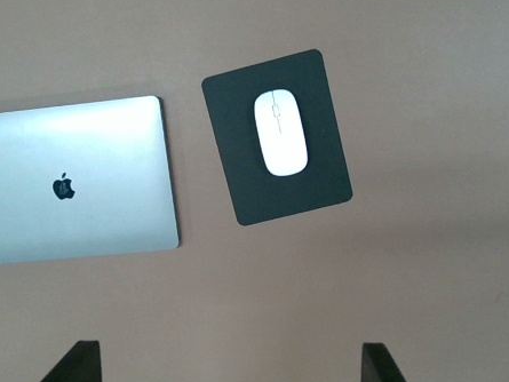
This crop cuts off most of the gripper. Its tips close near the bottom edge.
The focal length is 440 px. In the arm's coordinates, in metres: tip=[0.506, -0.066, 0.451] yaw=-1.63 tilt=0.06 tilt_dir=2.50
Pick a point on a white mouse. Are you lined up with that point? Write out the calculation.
White mouse: at (279, 125)
Where the gripper would land: (262, 197)
Gap right in the image ≈ 0.024 m
Gap up in the image ≈ 0.098 m
Image right, in the arm's axes = (cos(yaw), sin(yaw)) = (cos(-1.63), sin(-1.63)) = (-0.059, -0.998)
Image up, in the arm's axes = (-sin(yaw), cos(yaw)) = (0.998, -0.059)
Move = gap right × image right + gap up × image up = 0.024 × (-0.059, -0.998) + 0.098 × (0.998, -0.059) = (0.096, -0.030) m
Goal = tip + move = (0.506, -0.066) + (0.096, -0.030) = (0.602, -0.096) m
Distance to move = √(0.096² + (-0.030)²) = 0.101 m
Lined up (within 0.02 m)? 0.101 ≥ 0.02, so no
